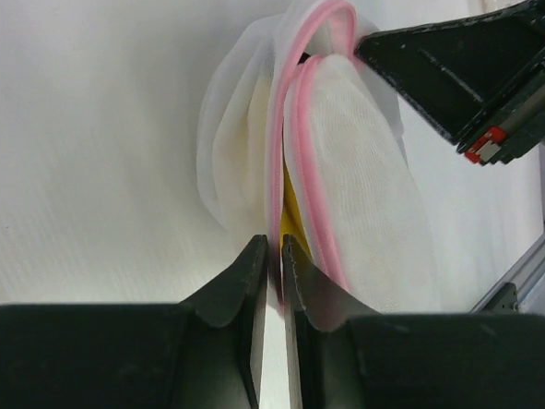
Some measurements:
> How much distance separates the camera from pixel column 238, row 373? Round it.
0.06 meters.
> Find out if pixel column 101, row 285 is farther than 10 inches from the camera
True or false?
False.
